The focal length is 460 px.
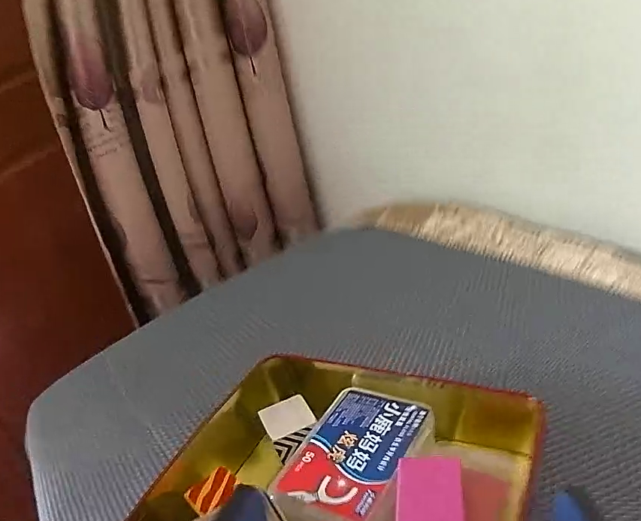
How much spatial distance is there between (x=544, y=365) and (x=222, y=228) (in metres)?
0.664

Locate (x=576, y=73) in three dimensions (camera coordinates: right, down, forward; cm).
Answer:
(24.5, -21.0, 40.2)

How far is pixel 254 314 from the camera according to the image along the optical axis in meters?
0.459

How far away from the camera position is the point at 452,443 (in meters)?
0.223

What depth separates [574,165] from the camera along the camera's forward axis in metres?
0.446

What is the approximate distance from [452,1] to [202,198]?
52.3 cm

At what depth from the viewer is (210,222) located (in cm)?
83.3

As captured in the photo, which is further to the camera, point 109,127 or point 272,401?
point 109,127

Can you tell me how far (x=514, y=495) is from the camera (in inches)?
7.09

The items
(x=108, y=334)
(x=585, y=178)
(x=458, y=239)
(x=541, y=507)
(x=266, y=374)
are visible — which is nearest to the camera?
(x=541, y=507)

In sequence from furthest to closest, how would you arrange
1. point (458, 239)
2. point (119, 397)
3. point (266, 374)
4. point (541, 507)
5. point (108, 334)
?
point (108, 334) → point (458, 239) → point (119, 397) → point (266, 374) → point (541, 507)

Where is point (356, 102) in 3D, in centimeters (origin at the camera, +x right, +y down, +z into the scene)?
(4.7, -25.0, 70.4)

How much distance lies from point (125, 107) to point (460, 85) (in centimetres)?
53.4

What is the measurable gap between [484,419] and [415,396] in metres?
0.041

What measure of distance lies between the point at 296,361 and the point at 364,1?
55.0cm

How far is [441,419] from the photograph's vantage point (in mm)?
232

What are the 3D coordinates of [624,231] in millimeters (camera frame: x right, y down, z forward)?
(314, -48, 418)

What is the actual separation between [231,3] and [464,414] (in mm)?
797

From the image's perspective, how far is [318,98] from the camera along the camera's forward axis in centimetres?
78.0

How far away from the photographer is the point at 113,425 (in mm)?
351

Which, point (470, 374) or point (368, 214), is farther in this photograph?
point (368, 214)

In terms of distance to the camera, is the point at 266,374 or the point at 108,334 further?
the point at 108,334

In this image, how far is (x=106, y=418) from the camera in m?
0.363
